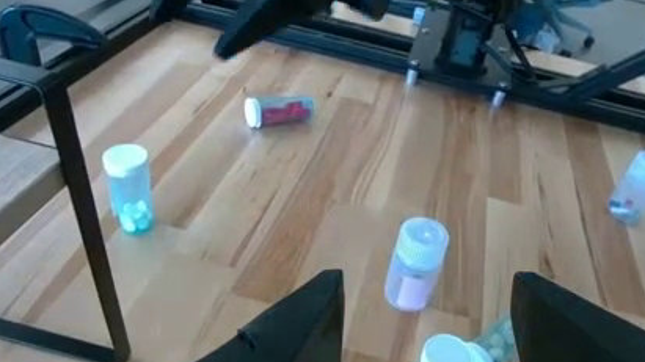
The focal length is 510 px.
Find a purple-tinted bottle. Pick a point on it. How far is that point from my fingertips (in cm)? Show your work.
Where the fingertips would meet: at (438, 296), depth ≈ 11.0 cm
Purple-tinted bottle: at (416, 264), depth ≈ 32.1 cm
Forward = object depth − fingertip depth = 32.1 − 11.0 = 21.1 cm
Right of the fingertips ≈ 0.6 cm
Down from the fingertips ≈ 1.6 cm
Distance = √(forward² + right² + down²) = √(21.1² + 0.6² + 1.6²) = 21.2 cm
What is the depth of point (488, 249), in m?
0.41
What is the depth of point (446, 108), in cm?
57.8
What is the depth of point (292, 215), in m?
0.40
